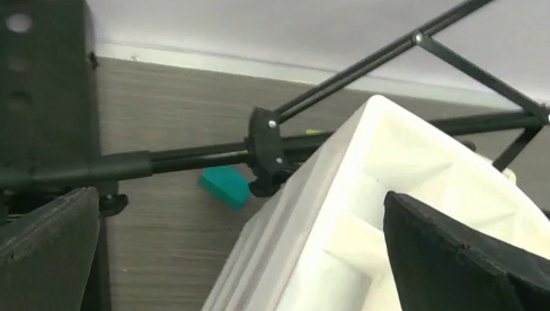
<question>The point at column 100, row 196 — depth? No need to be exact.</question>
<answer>39 centimetres</answer>
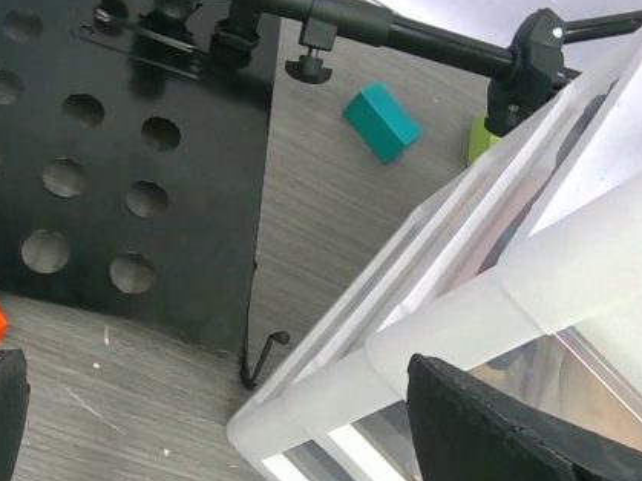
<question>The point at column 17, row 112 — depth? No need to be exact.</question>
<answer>33 centimetres</answer>
